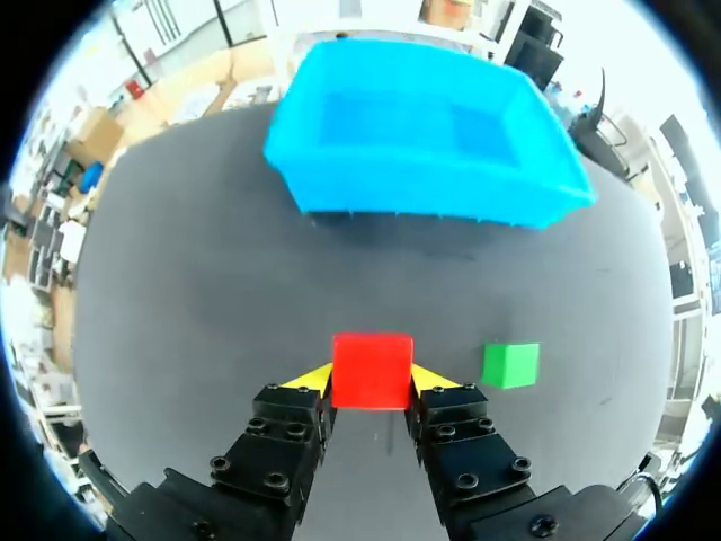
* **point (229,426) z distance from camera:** 0.136 meters
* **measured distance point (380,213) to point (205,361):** 0.183 meters
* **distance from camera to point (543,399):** 0.149 meters
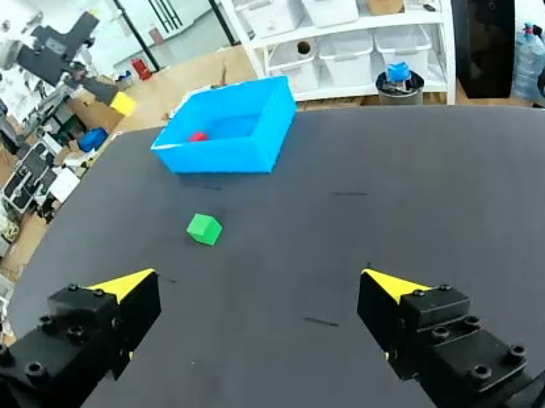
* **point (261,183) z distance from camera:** 0.410 meters
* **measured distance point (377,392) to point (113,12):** 4.875 meters
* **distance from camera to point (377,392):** 0.193 meters
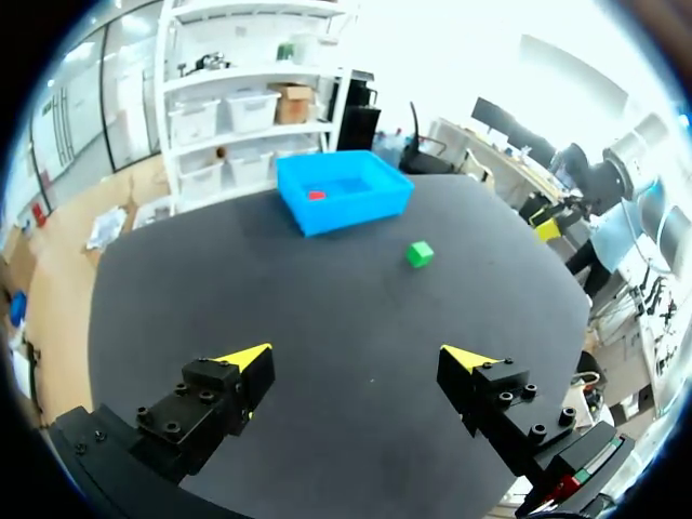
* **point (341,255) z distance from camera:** 0.360 meters
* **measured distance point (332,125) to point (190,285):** 1.441 meters
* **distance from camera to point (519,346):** 0.307 meters
